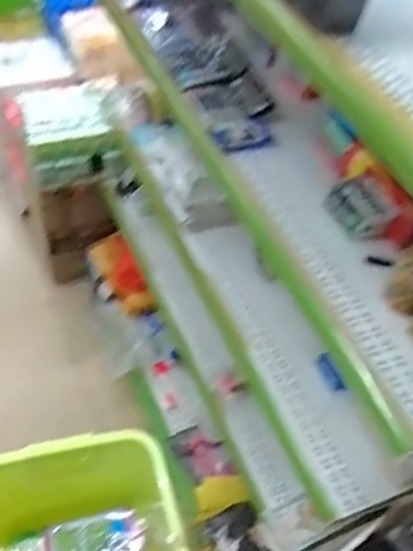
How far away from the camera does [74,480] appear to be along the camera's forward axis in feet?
3.970

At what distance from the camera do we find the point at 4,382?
7.121 feet

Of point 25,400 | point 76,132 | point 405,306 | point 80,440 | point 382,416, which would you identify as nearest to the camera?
point 382,416

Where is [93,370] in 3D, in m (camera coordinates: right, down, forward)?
(-0.439, 0.366, 2.091)

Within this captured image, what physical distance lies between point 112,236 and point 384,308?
4.320 ft

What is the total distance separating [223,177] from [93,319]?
121.3 cm

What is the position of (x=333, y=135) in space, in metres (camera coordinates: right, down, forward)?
(0.220, -0.242, 1.009)

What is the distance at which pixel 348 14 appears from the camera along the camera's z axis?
69.2 centimetres

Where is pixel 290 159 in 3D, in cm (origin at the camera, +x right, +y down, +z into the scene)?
(14.3, -19.6, 98.3)

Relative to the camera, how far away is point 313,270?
0.835m

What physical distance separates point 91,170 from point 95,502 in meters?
1.029

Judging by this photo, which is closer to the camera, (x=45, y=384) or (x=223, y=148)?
(x=223, y=148)

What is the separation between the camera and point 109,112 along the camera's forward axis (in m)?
1.494

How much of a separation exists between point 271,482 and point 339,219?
0.631 m

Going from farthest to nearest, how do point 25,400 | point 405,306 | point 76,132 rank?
point 25,400 → point 76,132 → point 405,306

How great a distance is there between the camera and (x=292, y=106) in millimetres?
1087

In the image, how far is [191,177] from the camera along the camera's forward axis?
120.1cm

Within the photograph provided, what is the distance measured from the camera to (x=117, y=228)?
1937mm

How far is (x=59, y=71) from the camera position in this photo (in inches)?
93.37

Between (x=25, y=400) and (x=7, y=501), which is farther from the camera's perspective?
(x=25, y=400)

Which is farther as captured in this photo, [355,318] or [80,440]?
[80,440]

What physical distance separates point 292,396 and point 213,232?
40.4cm

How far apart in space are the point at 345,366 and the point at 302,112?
0.535 m
